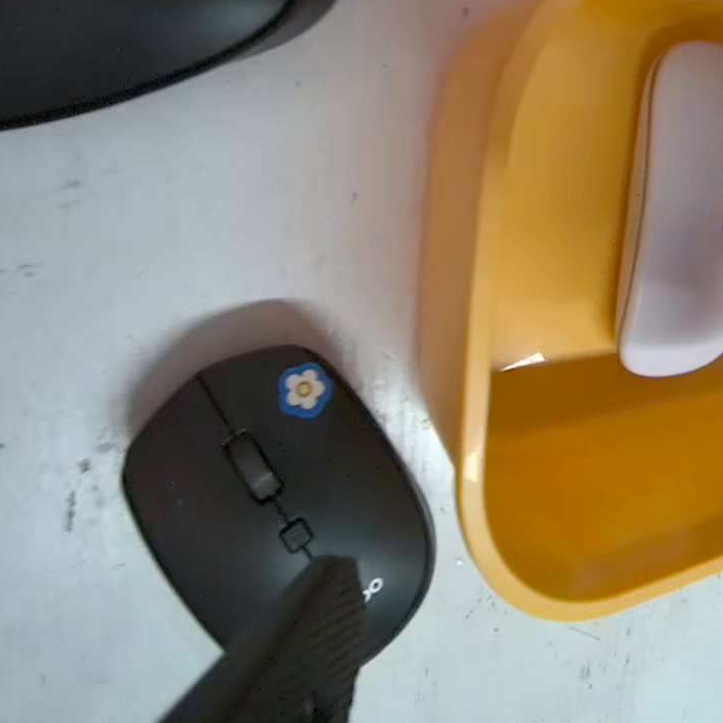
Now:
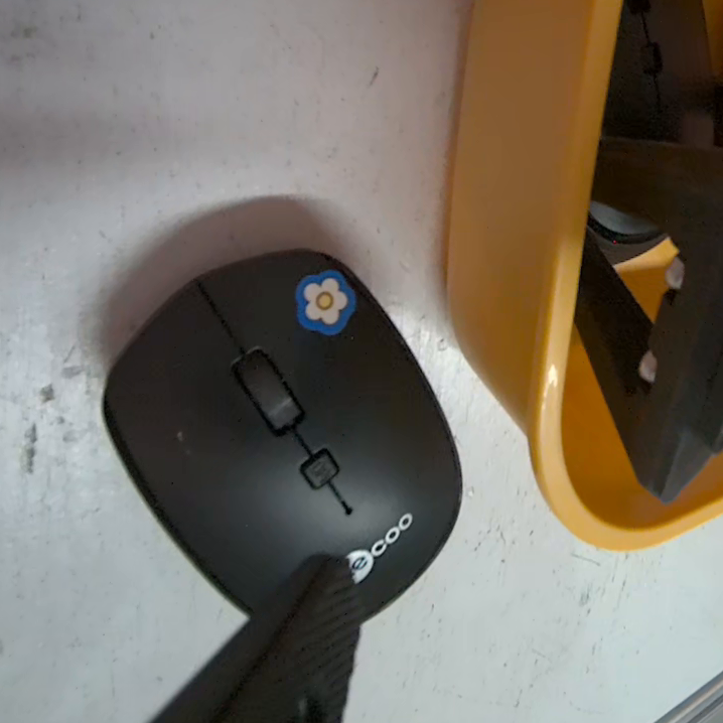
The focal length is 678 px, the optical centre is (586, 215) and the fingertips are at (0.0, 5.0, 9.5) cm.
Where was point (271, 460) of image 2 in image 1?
[257, 526]
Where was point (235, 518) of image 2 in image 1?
[225, 576]
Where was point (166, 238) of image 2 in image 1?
[180, 338]
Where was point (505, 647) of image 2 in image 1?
[504, 717]
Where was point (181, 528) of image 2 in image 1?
[182, 584]
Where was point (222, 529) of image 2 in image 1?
[215, 585]
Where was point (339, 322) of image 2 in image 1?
[316, 407]
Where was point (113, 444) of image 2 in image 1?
[129, 509]
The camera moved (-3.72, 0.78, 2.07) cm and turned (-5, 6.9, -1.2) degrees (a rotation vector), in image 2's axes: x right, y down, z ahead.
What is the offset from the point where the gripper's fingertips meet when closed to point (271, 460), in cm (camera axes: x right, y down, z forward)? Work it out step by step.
In image 1: (257, 526)
Lens distortion: small
Without the rotation = (257, 526) rotated by (5, -6.9, 1.2) degrees = (158, 467)
Shift in x = 158 - 271 = -113 px
Pixels from centre = 158 - 586 = -428 px
Depth = (focal length * move right - pixels from centre * move ahead) / shift = (678 * (-3.72) - (-428) * 2.07) / (-113) = (-2522.16 - (-885.96)) / (-113) = -1636.2 / (-113) = 14.5 cm
Right of the camera ~ -6.7 cm
Down from the camera ~ 4.9 cm
Offset = (right, down, depth) - fingertips = (-6.7, 4.9, 14.5) - (0.0, 5.0, 9.5) = (-6.7, -0.1, 5.0) cm
Between the fingers? no
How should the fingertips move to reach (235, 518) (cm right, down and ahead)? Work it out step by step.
In image 1: (225, 576)
Lens distortion: small
Without the rotation = (225, 576) rotated by (5, -6.9, 1.2) degrees = (124, 518)
Shift in x = 124 - 235 = -111 px
Pixels from centre = 124 - 586 = -462 px
Depth = (focal length * move right - pixels from centre * move ahead) / shift = (678 * (-3.72) - (-462) * 2.07) / (-111) = (-2522.16 - (-956.34)) / (-111) = -1565.82 / (-111) = 14.1 cm
Right of the camera ~ -7.3 cm
Down from the camera ~ 5.9 cm
Offset = (right, down, depth) - fingertips = (-7.3, 5.9, 14.1) - (0.0, 5.0, 9.5) = (-7.3, 0.9, 4.6) cm
Between the fingers? no
